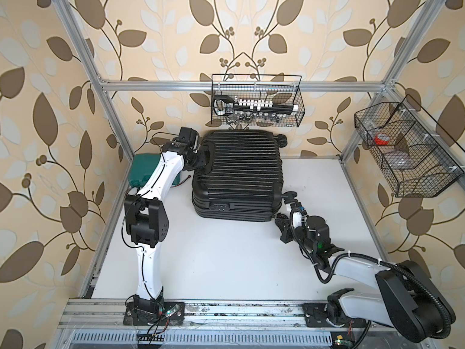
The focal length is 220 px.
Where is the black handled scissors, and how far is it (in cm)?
(221, 107), 88.2 cm
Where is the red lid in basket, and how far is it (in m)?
(382, 139), 0.826 m
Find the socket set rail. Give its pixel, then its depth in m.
(258, 107), 0.828 m
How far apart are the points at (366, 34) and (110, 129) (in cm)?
114.1
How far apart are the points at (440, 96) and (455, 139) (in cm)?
16.9
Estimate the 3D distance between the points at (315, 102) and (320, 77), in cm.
12.1
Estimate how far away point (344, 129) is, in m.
1.127
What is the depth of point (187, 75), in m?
0.924
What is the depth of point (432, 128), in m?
0.740
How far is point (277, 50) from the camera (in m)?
0.852
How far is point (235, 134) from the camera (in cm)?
103.1
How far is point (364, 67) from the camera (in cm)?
89.7
